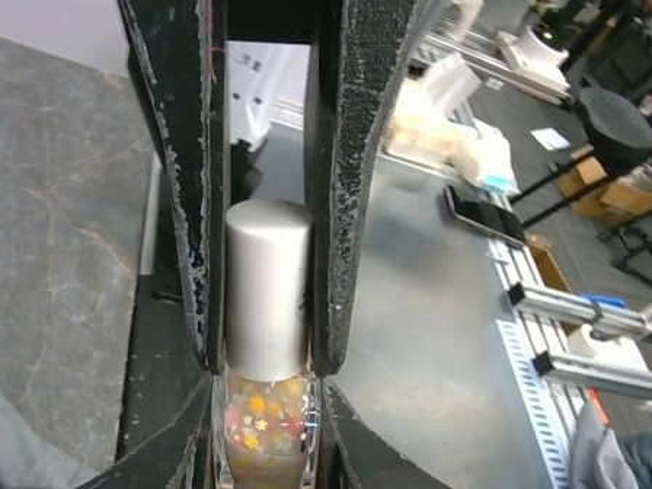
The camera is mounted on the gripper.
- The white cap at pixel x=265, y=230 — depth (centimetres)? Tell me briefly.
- In camera coordinates, the white cap at pixel x=265, y=230 has a depth of 9.3 centimetres.
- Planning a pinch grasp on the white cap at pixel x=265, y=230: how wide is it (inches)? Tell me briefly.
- The physical width of the white cap at pixel x=265, y=230 comes out to 0.5 inches.
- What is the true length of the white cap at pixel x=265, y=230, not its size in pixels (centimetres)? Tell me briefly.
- A ruler laid along the white cap at pixel x=265, y=230 would read about 3.3 centimetres.
